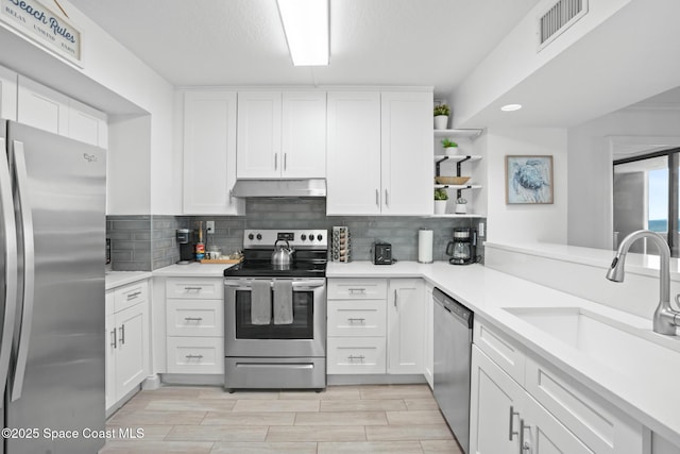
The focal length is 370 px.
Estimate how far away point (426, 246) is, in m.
3.334
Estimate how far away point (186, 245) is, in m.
3.318
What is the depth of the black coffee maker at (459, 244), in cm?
333.0
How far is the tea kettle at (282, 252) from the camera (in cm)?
314.7
